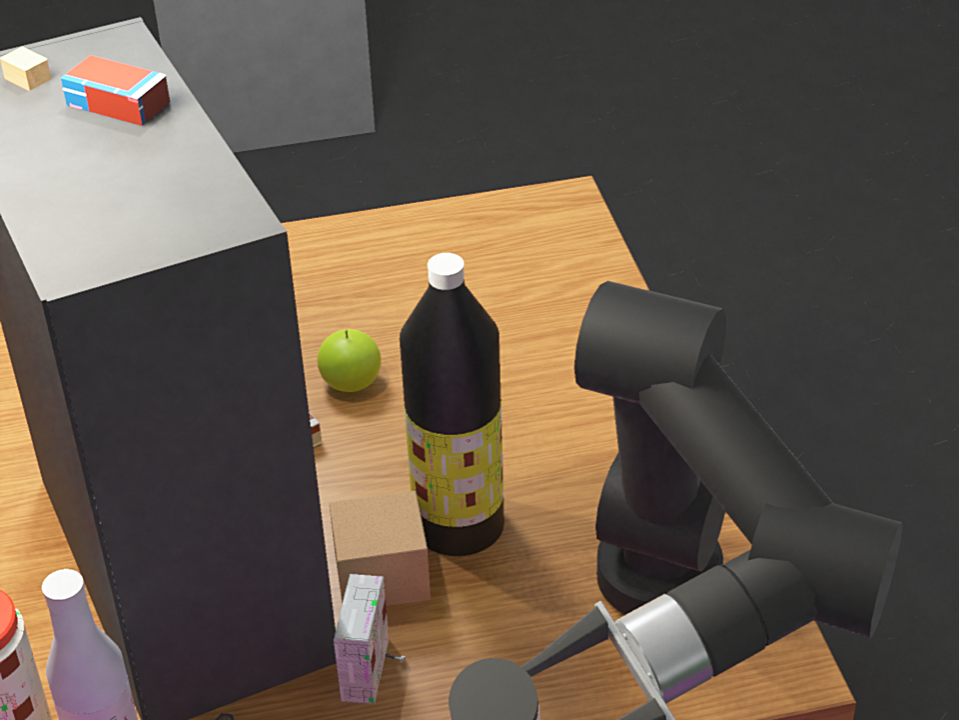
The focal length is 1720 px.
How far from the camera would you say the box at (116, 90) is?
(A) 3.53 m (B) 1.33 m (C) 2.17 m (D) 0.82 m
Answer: B
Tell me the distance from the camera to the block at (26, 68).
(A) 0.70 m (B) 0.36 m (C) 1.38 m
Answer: C
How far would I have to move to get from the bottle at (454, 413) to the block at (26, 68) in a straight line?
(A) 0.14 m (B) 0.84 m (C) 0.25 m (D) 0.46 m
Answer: D
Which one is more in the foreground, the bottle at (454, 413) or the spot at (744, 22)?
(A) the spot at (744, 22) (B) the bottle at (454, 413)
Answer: B
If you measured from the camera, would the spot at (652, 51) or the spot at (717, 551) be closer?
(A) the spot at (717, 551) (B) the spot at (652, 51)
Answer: A
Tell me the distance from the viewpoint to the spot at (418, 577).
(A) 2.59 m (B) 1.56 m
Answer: B
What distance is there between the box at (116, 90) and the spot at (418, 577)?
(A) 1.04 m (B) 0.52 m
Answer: B
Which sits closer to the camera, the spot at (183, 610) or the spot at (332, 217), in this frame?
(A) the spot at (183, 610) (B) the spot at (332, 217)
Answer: A
